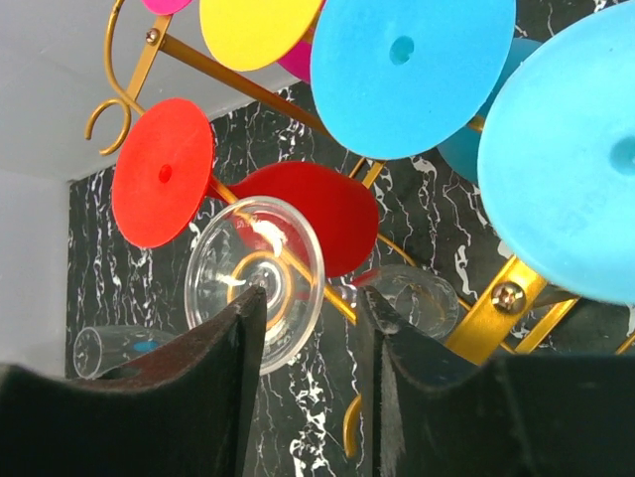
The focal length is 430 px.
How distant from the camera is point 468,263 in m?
0.453

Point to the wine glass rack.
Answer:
[503, 310]

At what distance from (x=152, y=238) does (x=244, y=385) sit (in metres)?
0.126

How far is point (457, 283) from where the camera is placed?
1.497 ft

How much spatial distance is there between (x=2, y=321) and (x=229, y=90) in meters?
0.624

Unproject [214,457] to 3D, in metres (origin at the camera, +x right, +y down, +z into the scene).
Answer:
(-0.019, 0.041, 0.079)

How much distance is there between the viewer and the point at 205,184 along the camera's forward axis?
0.193m

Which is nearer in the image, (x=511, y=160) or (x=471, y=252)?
(x=511, y=160)

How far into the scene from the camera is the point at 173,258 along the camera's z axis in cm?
72.6

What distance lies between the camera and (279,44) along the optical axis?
17.5 cm

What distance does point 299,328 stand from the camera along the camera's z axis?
15.6cm

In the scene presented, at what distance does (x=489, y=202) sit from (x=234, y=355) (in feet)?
0.262

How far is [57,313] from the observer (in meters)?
0.908

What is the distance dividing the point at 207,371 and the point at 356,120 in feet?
0.343

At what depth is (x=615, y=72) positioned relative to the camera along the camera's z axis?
4.20 inches

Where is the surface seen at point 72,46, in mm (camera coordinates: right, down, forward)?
(-310, -244, 554)

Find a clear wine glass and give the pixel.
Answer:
(242, 248)

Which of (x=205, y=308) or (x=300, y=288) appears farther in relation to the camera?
(x=205, y=308)

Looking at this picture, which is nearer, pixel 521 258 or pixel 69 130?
pixel 521 258
